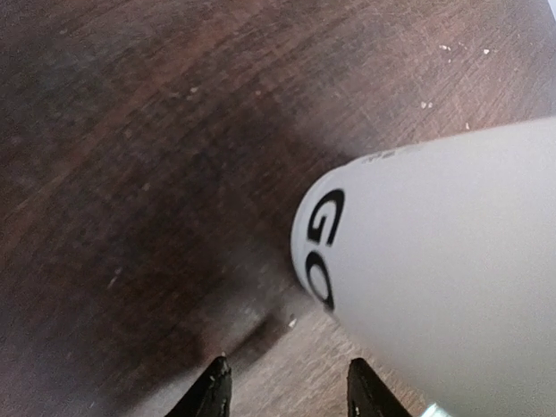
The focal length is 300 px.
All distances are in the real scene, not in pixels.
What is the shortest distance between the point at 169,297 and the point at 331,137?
0.084 metres

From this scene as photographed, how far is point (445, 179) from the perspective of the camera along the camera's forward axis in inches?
2.06

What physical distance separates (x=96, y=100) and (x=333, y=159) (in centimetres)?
8.9

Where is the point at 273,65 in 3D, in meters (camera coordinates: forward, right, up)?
(0.103, -0.002, 0.053)

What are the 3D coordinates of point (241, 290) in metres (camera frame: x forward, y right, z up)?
(0.105, -0.013, -0.029)

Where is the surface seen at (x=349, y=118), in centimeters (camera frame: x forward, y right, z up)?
(11.8, 2.9, 3.7)

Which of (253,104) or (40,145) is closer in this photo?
(40,145)

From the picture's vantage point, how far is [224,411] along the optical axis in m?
0.080

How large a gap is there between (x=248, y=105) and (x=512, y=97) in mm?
225

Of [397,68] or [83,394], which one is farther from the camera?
[397,68]

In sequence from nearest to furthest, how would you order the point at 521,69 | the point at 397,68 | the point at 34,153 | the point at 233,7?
the point at 34,153
the point at 233,7
the point at 397,68
the point at 521,69

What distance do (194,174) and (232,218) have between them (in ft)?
0.065

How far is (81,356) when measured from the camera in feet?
0.270

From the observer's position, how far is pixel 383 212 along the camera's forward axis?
2.52 inches

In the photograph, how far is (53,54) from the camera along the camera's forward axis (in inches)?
2.80

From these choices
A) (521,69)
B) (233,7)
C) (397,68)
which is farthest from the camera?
(521,69)

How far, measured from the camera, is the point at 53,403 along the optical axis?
7.6 centimetres

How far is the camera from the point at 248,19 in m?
0.097

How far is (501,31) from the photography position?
17.7 centimetres

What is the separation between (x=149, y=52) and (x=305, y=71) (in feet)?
0.189

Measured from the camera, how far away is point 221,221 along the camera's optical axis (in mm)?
100

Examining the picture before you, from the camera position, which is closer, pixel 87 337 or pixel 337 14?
pixel 87 337

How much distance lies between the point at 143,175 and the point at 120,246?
2.4cm
